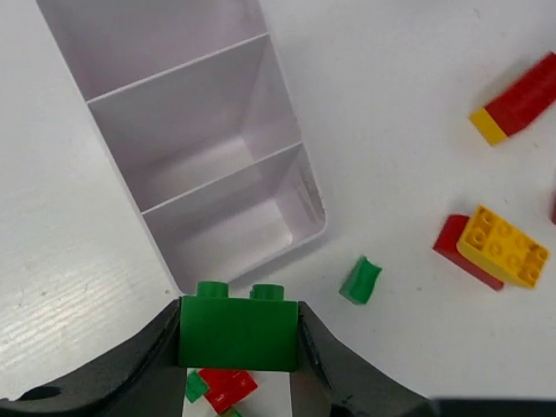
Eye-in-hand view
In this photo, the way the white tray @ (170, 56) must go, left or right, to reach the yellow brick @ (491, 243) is right.
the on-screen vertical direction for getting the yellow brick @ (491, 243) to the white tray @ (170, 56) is up
